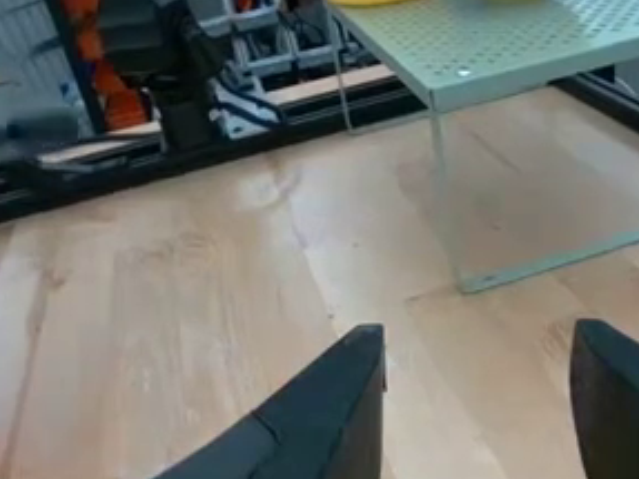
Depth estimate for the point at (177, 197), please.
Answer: 0.673 meters
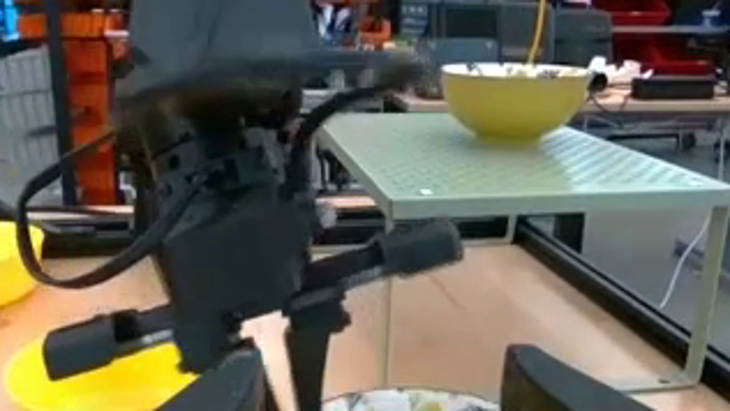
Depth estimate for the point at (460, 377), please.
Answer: 0.510 meters
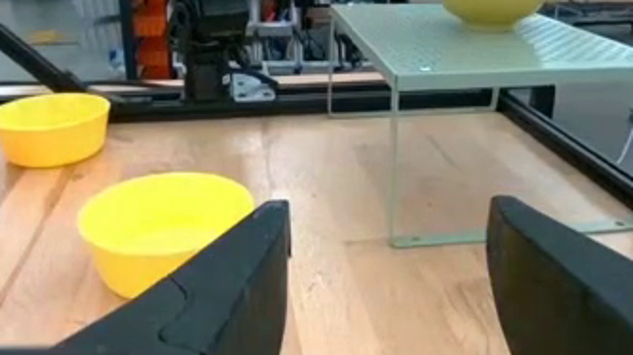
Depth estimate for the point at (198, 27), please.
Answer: 0.694 meters
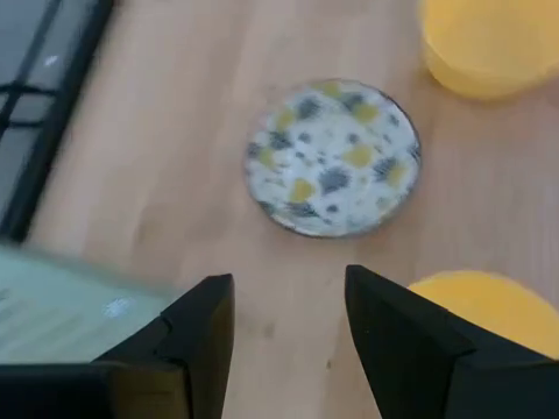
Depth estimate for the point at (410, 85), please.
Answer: 0.338 meters
